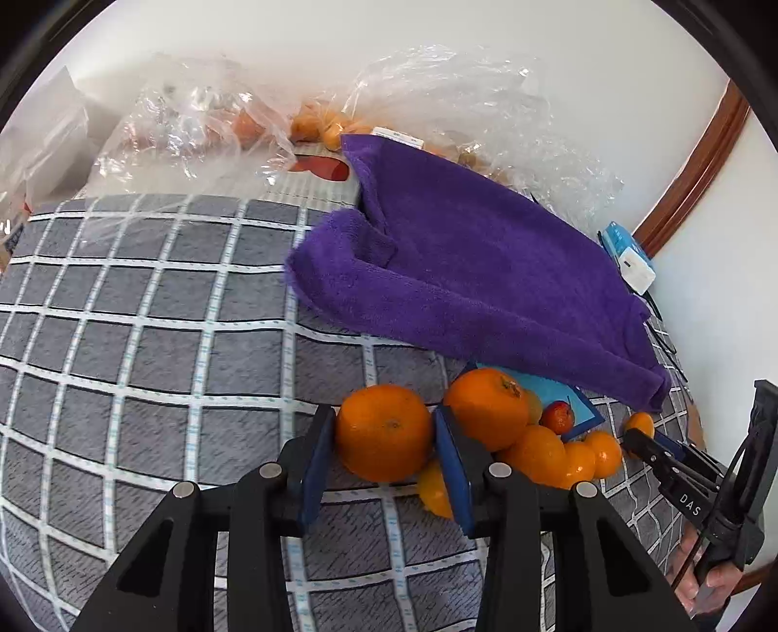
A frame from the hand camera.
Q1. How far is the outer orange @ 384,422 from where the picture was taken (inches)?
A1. About 3.9 in.

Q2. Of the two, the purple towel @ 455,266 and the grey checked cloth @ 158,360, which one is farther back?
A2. The purple towel is further away.

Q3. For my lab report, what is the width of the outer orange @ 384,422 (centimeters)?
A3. Something like 3.5 cm.

